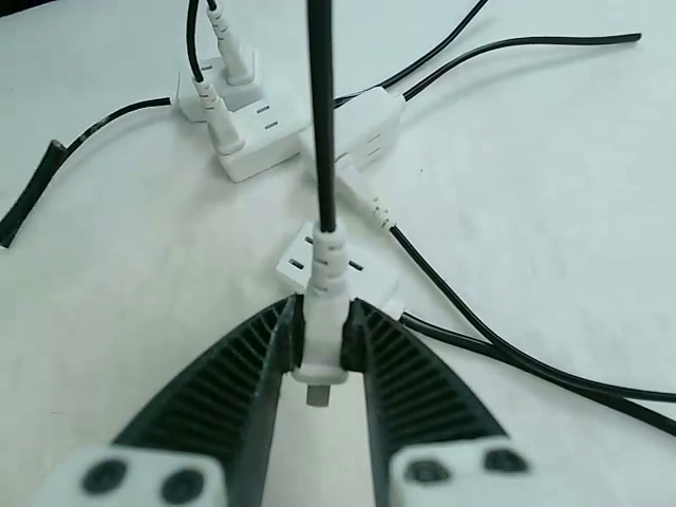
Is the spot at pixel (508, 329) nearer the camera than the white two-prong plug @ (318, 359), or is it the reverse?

The white two-prong plug @ (318, 359).

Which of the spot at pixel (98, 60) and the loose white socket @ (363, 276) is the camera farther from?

The spot at pixel (98, 60).

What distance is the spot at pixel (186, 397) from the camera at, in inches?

3.7 in.

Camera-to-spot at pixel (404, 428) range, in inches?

3.5 in.

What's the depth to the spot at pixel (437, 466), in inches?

3.0 in.

